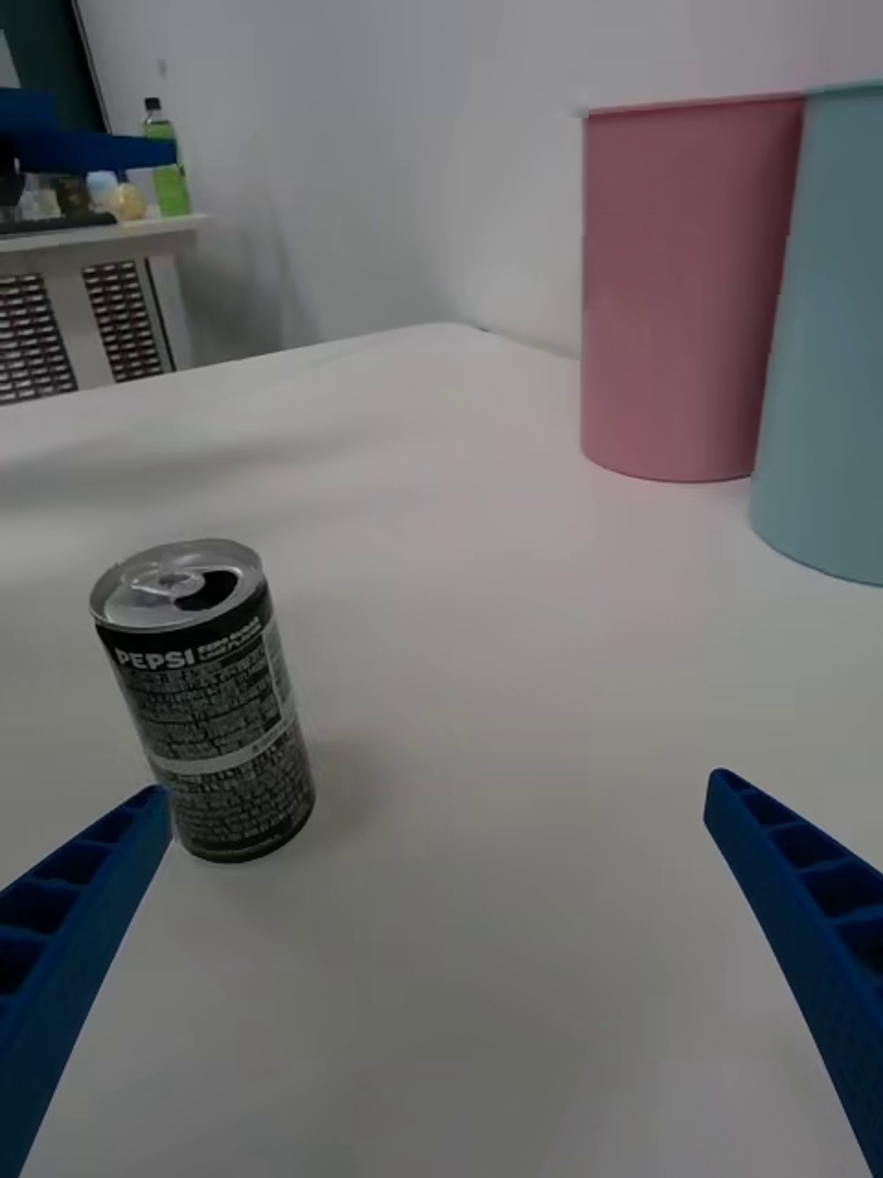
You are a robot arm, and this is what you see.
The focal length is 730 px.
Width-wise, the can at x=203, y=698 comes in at 49 mm.
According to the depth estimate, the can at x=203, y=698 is 214 mm from the camera.
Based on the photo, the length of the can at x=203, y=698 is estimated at 114 mm.
